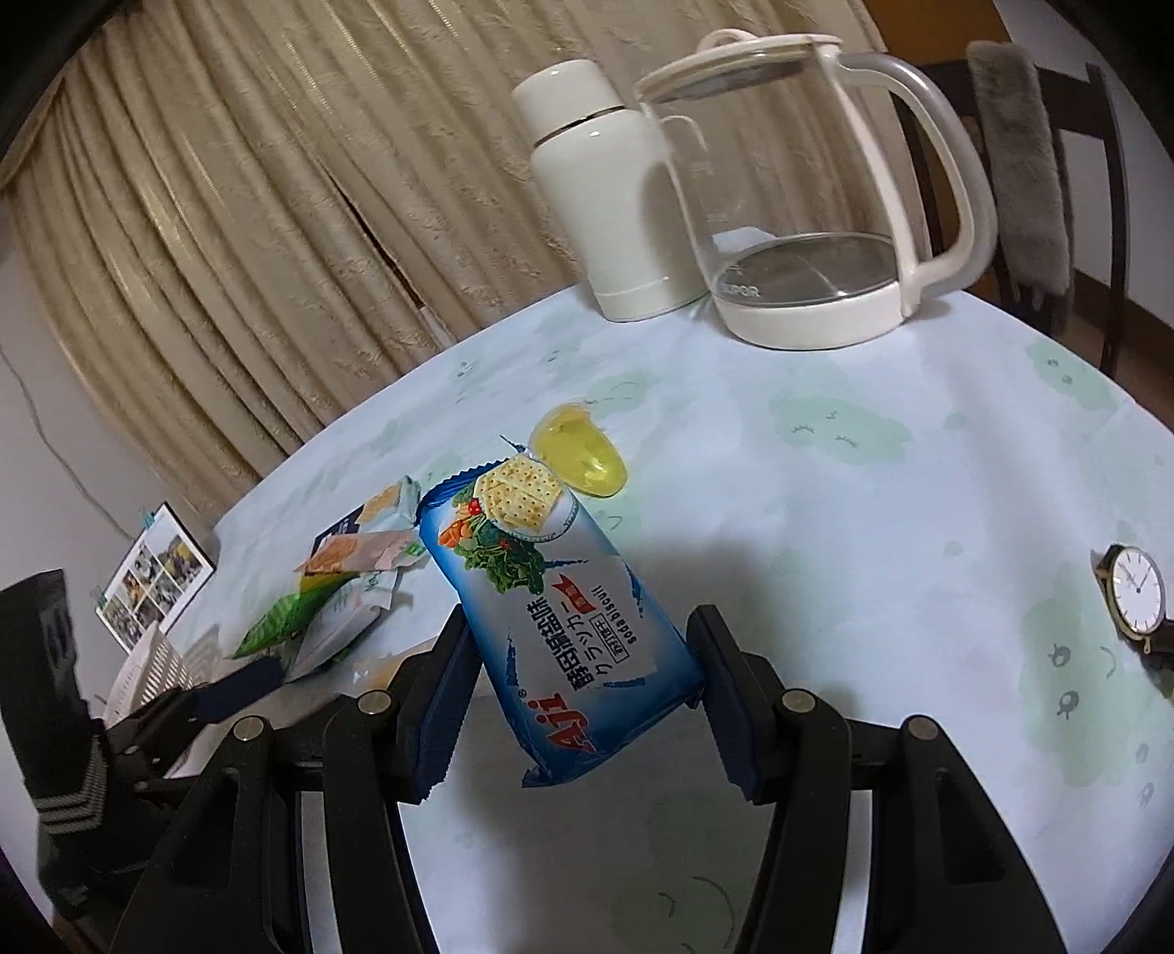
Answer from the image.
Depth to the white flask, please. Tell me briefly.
Around 297 mm.
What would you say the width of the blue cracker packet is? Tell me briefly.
About 41 mm across.
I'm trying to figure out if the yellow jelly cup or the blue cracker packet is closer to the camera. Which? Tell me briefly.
The blue cracker packet is closer to the camera.
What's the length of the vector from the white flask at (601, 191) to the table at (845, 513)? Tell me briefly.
It's about 302 mm.
